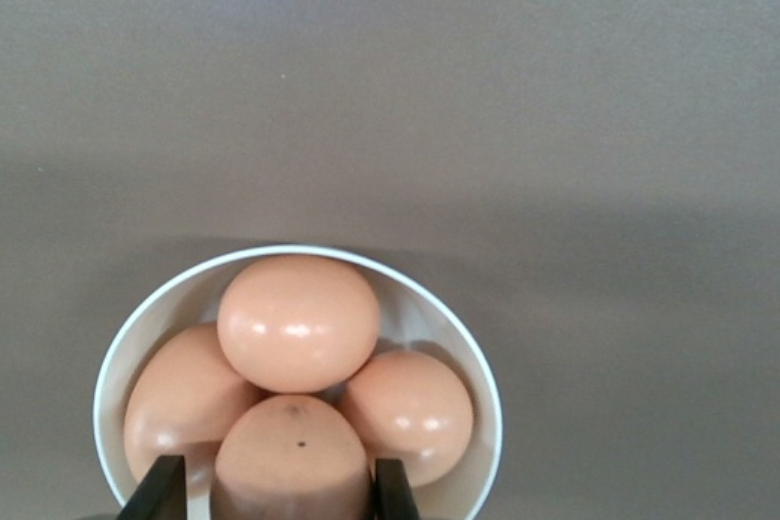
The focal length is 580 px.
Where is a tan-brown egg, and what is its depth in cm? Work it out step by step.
Location: (297, 322)
Opposite edges: (217, 323), (379, 323)
Size in pixels = 379 − 217 = 162 px
Actual size ≈ 4.6 cm
Distance = focal length × actual size ÷ size in pixels = 580 × 4.6 ÷ 162 = 16.5 cm
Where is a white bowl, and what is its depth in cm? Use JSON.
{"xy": [421, 322], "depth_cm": 17.8}
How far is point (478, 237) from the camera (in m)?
0.194
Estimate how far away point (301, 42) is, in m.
0.177
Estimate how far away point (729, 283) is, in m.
0.196
